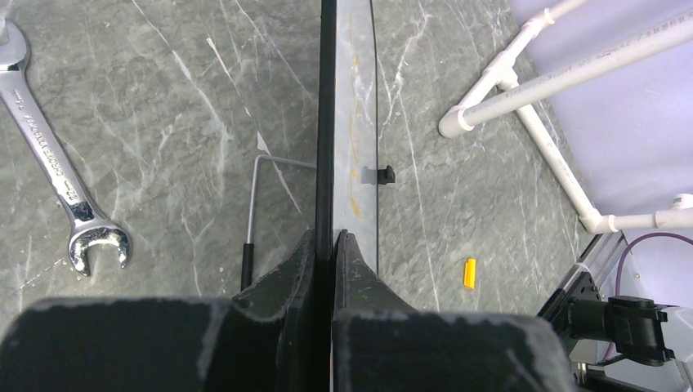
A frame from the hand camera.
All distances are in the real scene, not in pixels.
Give an estimate of the distance between point column 262, row 150 and point column 426, row 342.

Straight line: 364 mm.

Which has the larger depth value, point column 676, row 290 or point column 282, row 26?

Point column 676, row 290 lies farther out.

Please determine how far apart point column 282, row 26 and point column 560, row 230 are.

Best guess: 587 mm.

Point column 282, row 29 further away than point column 560, row 230?

no

Would you say point column 426, row 342 is behind point column 262, row 150, depth-wise, from the camera's view?

no

What is the distance between point column 282, row 29 and point column 599, row 107, measured point to point?

642 mm

Where along the depth axis is point column 599, row 107, counting from the camera?

About 693 mm from the camera.

